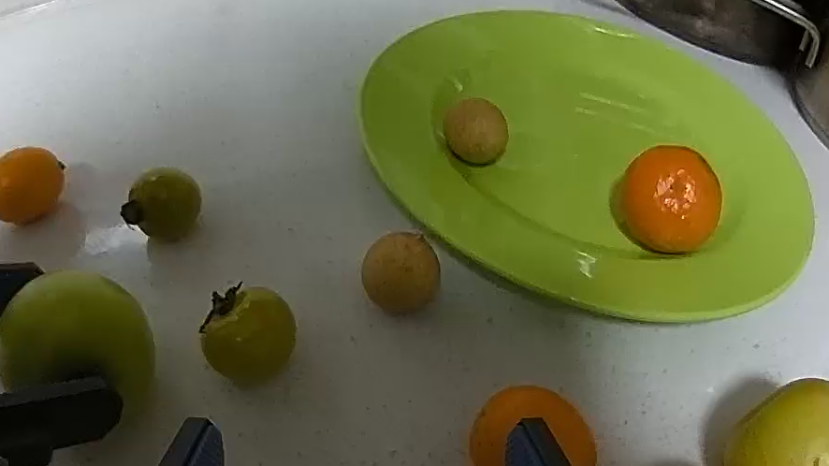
In a left-right mirrored copy of the photo, which side of the orange mandarin at (672, 199) is the small brown fruit at (474, 131) on, right or left? -> right
Viewing this image upside down (turned, not mirrored), which side of the orange mandarin at (672, 199) is the small brown fruit at (474, 131) on, right or left? -> right
